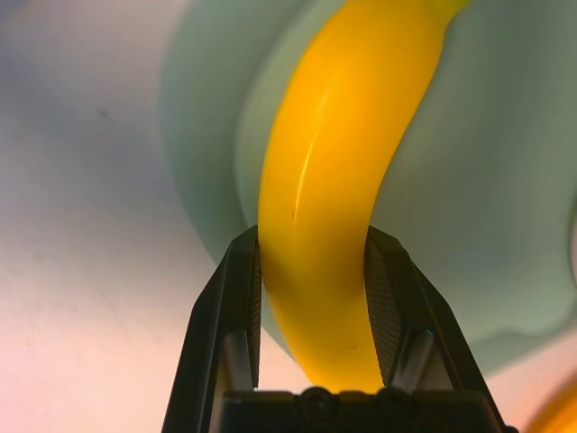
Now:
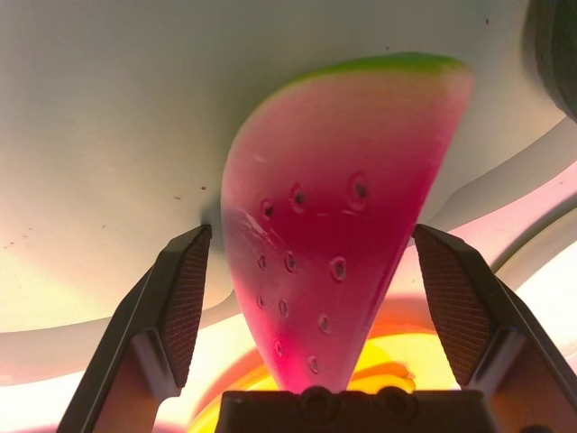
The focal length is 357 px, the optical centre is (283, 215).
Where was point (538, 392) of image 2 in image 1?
on the gripper
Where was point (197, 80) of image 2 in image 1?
[550, 147]
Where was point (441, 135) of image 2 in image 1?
moved
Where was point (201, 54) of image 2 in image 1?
[554, 128]
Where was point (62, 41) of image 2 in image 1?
[471, 141]
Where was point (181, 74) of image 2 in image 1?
[540, 145]
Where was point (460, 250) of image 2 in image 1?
on the gripper
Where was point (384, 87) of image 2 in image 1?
out of view
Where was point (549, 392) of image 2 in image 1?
on the gripper
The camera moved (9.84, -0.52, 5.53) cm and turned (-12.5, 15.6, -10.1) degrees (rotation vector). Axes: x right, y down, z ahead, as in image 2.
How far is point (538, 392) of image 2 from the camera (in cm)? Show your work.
Same point in image 1: it moves with the camera, so can't triangulate
Estimated depth ≈ 7.1 cm
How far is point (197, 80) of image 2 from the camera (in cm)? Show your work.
Same point in image 1: (550, 147)
Lens distortion: small
With the camera's turn undone = (550, 147) rotated by (12.5, -15.6, 10.1) degrees = (443, 115)
Shift in x = 443 - 197 = 246 px
Pixels from centre = 443 - 283 = 160 px
Depth = (focal length * move right - pixels from centre * move ahead) / shift = (357 * 9.84 - 160 * 5.53) / 246 = (3512.88 - 884.8) / 246 = 2628.08 / 246 = 10.7 cm
